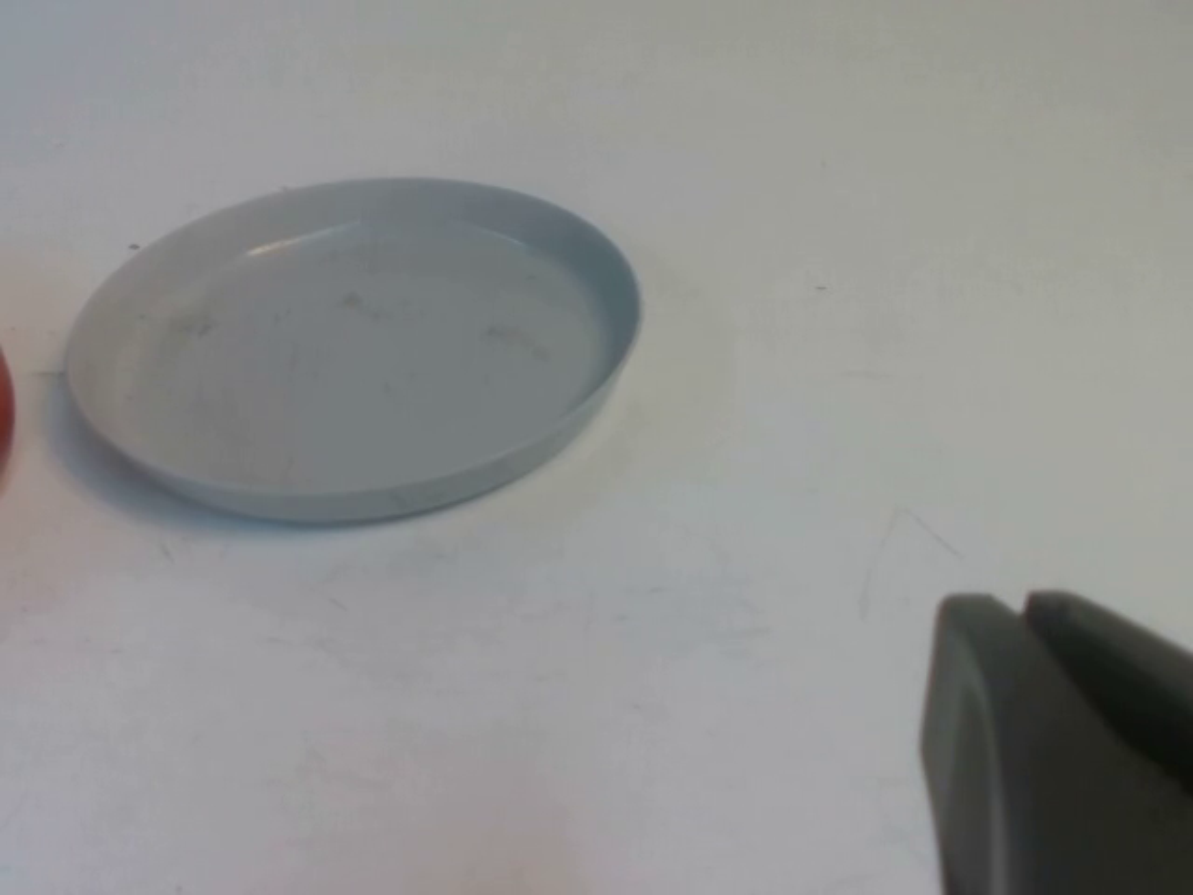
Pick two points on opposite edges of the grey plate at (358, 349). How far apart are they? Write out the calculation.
Physical size ~ 18.6 cm
Edges: (67, 367), (634, 334)
Apparent size = sqrt((634 - 67)**2 + (367 - 334)**2) = 568 px
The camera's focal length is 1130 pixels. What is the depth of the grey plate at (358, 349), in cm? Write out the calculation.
Depth = focal length * physical size / apparent size = 1130 * 18.6 / 568 = 37.0 cm
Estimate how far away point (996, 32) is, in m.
0.610
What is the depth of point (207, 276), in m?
0.426
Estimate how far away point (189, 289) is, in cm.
42.0
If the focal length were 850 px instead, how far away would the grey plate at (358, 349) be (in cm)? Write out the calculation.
Depth = focal length * physical size / apparent size = 850 * 18.6 / 568 = 27.8 cm
